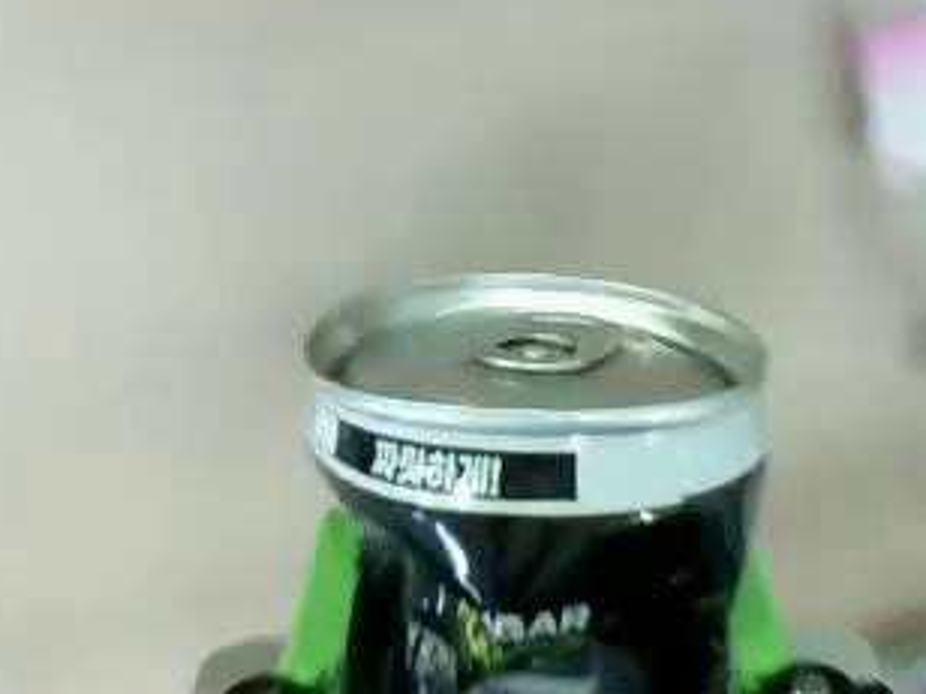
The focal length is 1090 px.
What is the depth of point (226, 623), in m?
0.286
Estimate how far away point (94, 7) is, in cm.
25.4
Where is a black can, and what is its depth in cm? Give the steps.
Position in the image: (545, 443)
Edges: (359, 603), (729, 603)
Span in pixels = 729 - 359 = 370 px
Actual span ≈ 4.4 cm
Distance = focal length * actual span / span in pixels = 1090 * 4.4 / 370 = 13.0 cm
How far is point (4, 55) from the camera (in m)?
0.256
